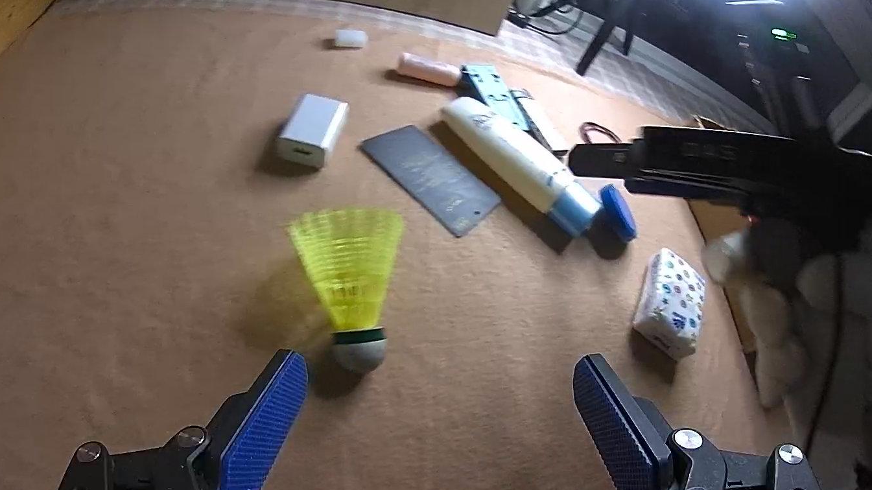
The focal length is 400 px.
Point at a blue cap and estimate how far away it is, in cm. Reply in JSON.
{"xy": [574, 210], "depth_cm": 27.3}
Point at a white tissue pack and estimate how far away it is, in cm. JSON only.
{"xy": [671, 304], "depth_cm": 25.4}
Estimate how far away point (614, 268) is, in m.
0.292
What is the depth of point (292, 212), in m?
0.235
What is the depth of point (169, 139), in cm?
23.0
